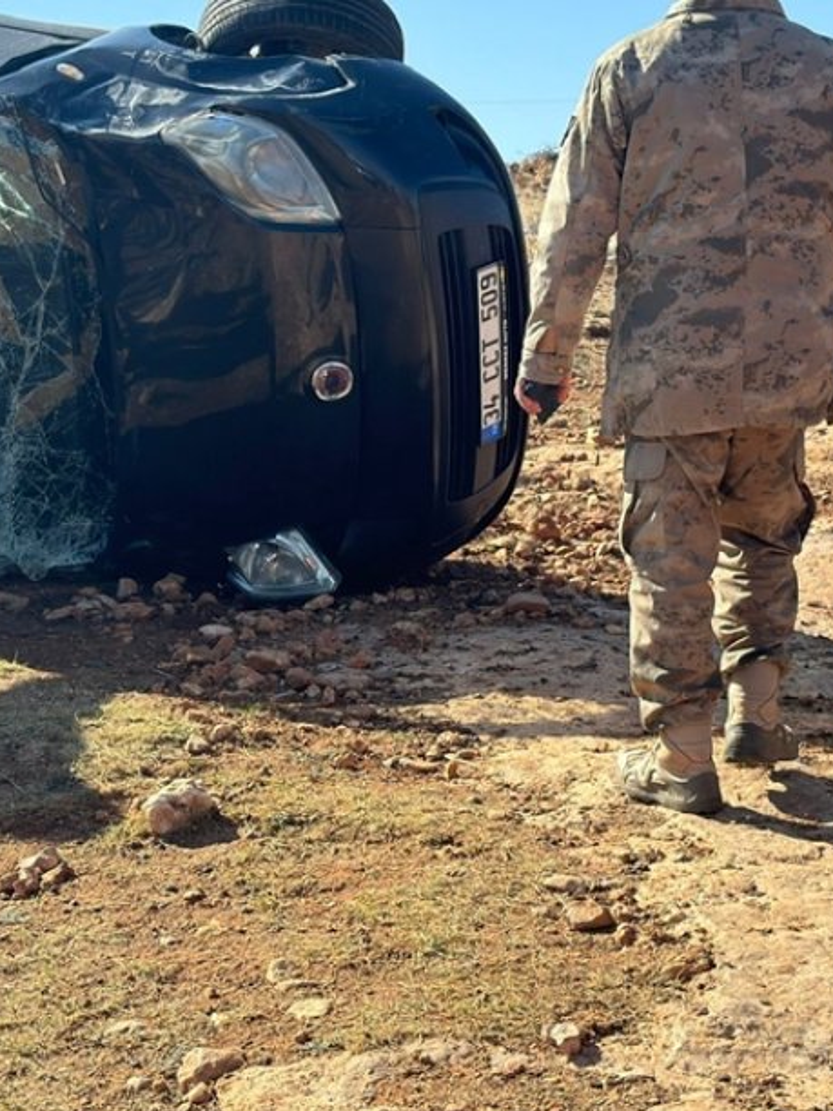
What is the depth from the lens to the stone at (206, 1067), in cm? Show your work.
Opposite edges: (175, 1078), (243, 1053)
True size parallel to the image plane ≈ 10.5 cm
Apparent size = √((243 − 175)² + (1078 − 1053)²) = 72 px
Focal length ≈ 1900 px
Depth = focal length × true size / apparent size = 1900 × 10.5 / 72 = 277.1 cm
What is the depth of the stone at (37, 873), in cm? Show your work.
Opposite edges: (0, 892), (67, 860)
True size parallel to the image plane ≈ 14.2 cm
Apparent size = √((67 − 0)² + (892 − 860)²) = 74 px
Depth = focal length × true size / apparent size = 1900 × 14.2 / 74 = 364.6 cm
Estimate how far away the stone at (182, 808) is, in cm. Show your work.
Opposite edges: (139, 831), (210, 791)
True size parallel to the image plane ≈ 16.1 cm
Apparent size = √((210 − 139)² + (831 − 791)²) = 81 px
Depth = focal length × true size / apparent size = 1900 × 16.1 / 81 = 377.7 cm
